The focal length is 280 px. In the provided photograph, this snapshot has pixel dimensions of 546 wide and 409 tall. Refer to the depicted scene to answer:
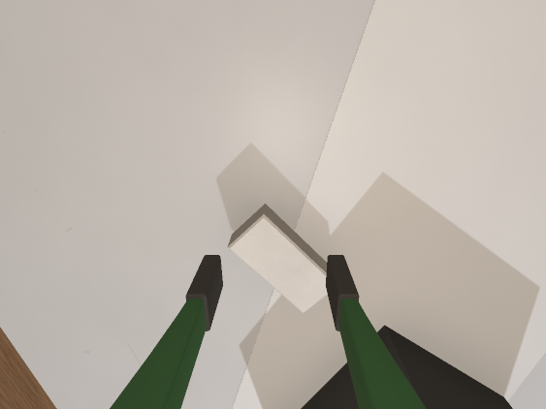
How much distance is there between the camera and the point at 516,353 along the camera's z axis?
212 mm

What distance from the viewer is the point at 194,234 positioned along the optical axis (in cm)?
18.4

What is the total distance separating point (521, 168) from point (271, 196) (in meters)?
0.149

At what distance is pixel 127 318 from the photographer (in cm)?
20.7

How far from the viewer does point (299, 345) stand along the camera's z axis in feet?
0.699

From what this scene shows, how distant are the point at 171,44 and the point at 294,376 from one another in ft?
0.786

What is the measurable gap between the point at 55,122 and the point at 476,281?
28.0 cm

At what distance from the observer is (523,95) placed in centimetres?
15.1

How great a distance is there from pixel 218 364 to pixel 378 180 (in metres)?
0.179

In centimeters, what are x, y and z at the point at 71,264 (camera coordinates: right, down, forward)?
(-13.3, 3.9, 19.3)

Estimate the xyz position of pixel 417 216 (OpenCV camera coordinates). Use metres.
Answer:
(0.091, 0.007, 0.176)

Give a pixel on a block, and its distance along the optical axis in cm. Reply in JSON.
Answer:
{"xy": [280, 258], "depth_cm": 16.5}

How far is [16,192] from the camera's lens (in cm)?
17.6

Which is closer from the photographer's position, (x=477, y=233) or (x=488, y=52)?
(x=488, y=52)

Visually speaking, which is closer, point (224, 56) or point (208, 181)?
point (224, 56)

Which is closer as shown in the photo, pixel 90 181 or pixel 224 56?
pixel 224 56

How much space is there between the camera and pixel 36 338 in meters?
0.215

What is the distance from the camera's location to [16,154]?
0.168 meters
